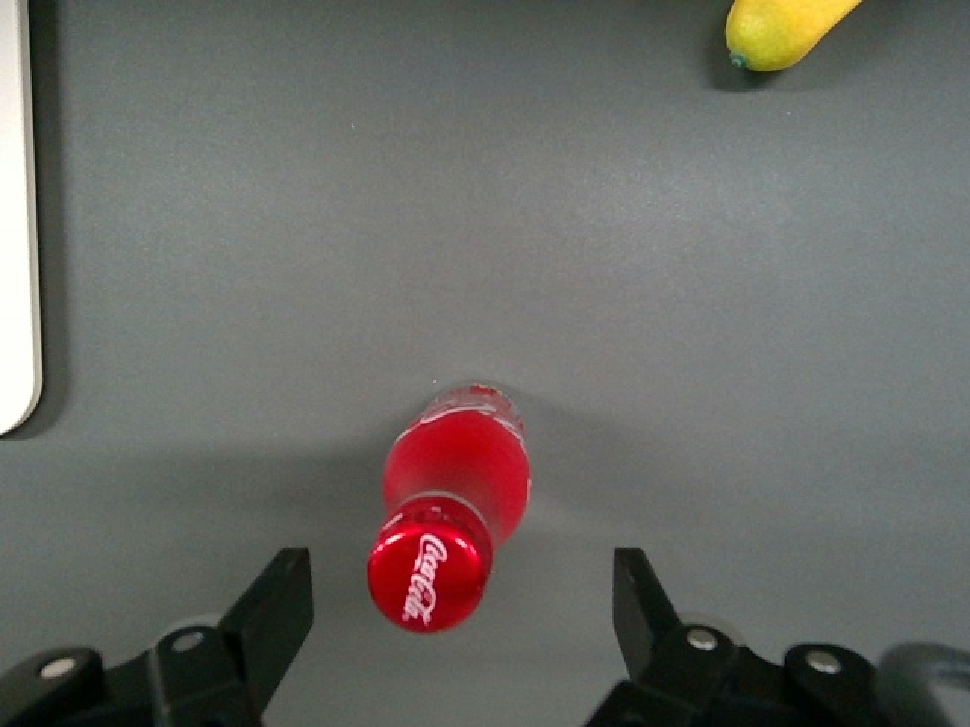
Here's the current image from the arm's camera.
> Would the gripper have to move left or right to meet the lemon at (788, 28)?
right
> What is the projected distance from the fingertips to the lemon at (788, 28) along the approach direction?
approx. 12.8 centimeters
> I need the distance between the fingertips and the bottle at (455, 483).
approx. 2.5 centimeters
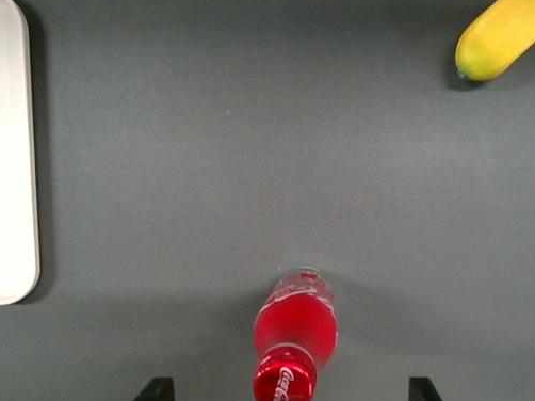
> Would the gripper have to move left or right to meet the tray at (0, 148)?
left
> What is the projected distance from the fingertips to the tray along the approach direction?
approx. 21.2 centimeters
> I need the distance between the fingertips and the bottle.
approx. 4.1 centimeters
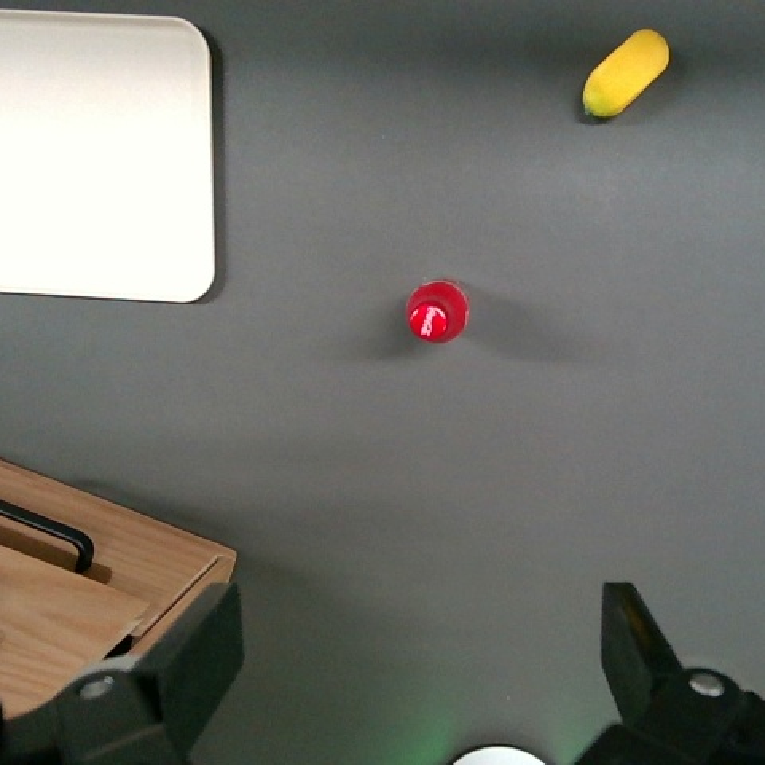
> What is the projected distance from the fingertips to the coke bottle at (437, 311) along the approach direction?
approx. 29.3 centimeters
